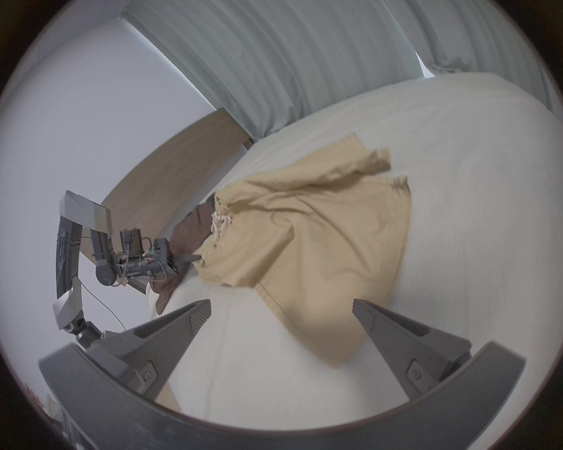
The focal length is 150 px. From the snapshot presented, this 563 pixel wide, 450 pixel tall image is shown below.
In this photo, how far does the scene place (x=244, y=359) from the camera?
150mm

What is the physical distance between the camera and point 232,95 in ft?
3.305

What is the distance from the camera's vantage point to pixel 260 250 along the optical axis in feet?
0.786

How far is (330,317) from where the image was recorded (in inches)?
5.21

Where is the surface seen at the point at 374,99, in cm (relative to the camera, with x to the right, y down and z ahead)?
(42.5, -56.8, 49.3)

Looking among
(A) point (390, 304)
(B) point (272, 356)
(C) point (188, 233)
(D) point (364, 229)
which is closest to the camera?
(A) point (390, 304)

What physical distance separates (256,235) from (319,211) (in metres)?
0.135

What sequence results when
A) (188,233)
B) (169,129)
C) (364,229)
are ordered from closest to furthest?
(364,229)
(188,233)
(169,129)

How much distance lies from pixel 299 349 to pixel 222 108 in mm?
1626

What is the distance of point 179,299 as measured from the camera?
0.339m

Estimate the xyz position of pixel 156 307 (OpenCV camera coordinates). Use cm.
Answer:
(-40.0, 26.5, 36.7)

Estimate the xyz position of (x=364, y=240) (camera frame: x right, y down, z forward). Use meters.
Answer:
(0.099, 0.018, 0.166)

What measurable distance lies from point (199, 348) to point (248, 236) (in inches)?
9.19

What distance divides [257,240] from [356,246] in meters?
0.180

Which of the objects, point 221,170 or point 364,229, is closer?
point 364,229

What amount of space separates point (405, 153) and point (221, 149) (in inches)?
48.63

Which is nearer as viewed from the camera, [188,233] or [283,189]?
[283,189]

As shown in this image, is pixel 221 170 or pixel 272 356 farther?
pixel 221 170

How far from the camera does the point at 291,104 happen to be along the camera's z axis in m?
0.945

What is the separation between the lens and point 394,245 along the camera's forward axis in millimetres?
139

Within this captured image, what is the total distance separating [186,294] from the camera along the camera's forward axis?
33.4 centimetres

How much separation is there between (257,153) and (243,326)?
3.023 feet

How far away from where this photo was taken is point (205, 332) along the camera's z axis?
8.50 inches
